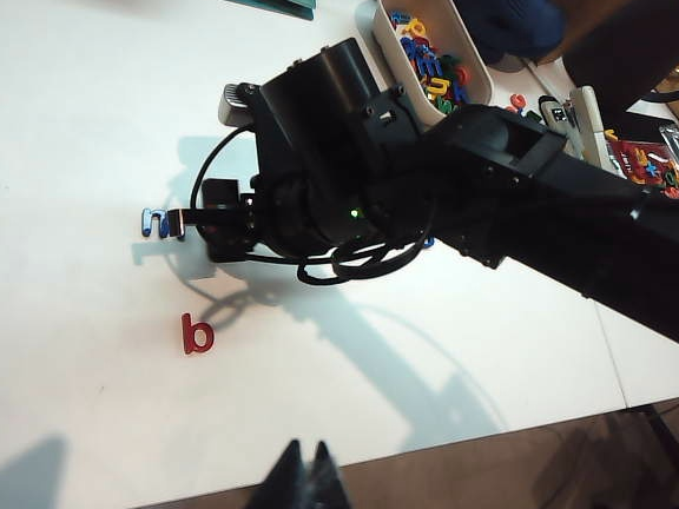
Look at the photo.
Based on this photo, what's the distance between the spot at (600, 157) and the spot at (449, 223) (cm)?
55.4 cm.
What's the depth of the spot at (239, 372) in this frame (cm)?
43.9 cm.
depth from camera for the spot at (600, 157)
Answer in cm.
71.1 cm.
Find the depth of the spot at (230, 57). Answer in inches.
21.5 in.
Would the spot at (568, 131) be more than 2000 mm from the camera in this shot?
No.
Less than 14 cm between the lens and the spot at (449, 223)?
No.
